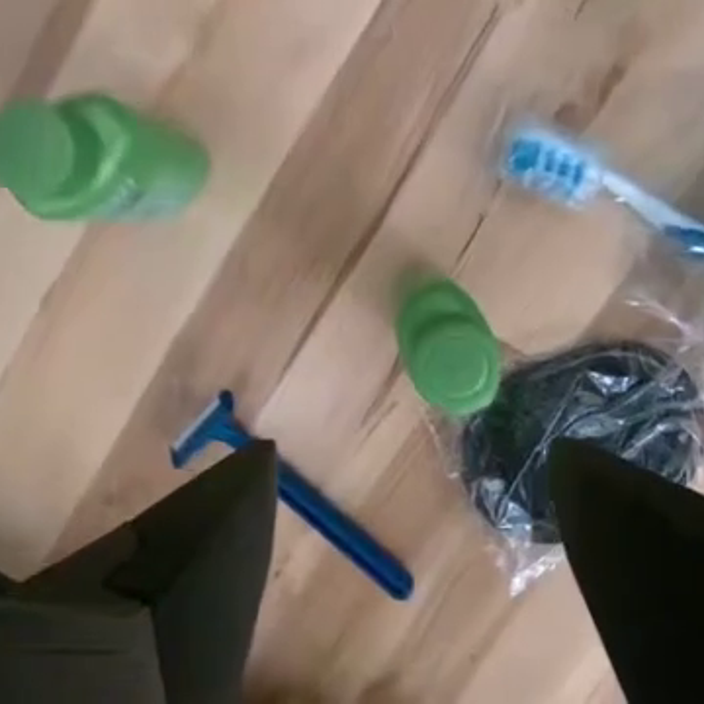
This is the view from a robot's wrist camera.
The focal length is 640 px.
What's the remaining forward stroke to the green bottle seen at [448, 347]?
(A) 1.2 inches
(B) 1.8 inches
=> (B)
